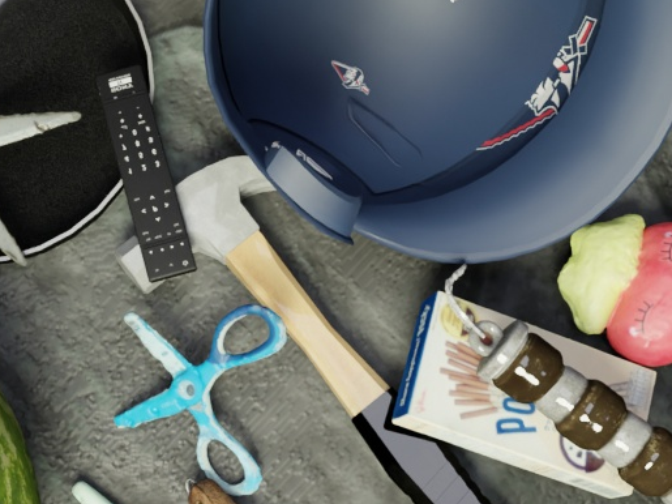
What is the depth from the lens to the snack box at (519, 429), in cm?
71.6
